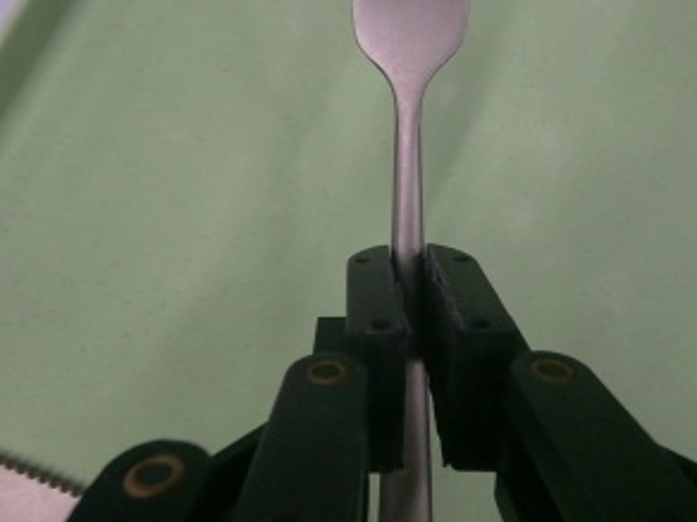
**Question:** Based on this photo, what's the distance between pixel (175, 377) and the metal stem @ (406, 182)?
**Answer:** About 9.0 cm.

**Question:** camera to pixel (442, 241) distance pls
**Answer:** About 14.9 cm.

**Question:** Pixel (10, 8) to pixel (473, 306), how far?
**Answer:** About 16.3 cm.

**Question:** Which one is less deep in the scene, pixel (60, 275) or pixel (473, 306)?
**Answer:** Pixel (473, 306).

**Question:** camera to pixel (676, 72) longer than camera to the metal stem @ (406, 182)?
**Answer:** Yes.

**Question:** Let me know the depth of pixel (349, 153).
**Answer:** About 15.0 cm.

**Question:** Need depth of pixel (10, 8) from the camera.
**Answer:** About 15.3 cm.

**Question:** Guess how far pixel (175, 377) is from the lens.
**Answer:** About 14.4 cm.

